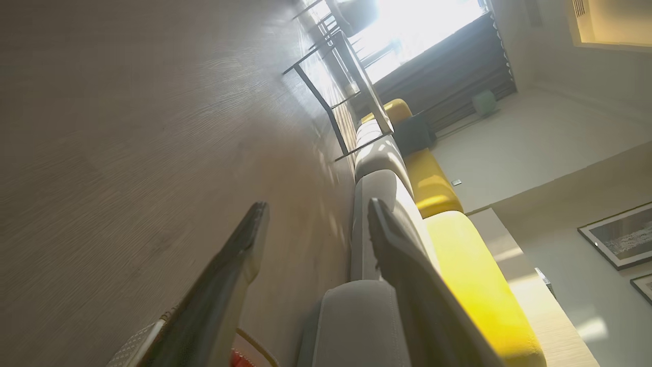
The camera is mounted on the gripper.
<question>What's the distance to the point at x=598, y=78 from the camera position, in m?</question>
<answer>2.27</answer>
<question>Between the point at x=598, y=78 and the point at x=337, y=201, how far is it, in m?</question>
<answer>2.91</answer>
<question>Has the point at x=426, y=206 got more than 1 metre of space between it and the camera?</question>
<answer>yes</answer>
<question>How far from the camera would you say the point at x=482, y=154 is, in m?</question>
<answer>2.72</answer>
<question>Which is farther from the spot the photo was taken from, the point at x=473, y=200 or the point at x=337, y=201?</question>
<answer>point at x=473, y=200</answer>
<question>distance from camera to the point at x=531, y=227, in m?</question>
<answer>2.12</answer>
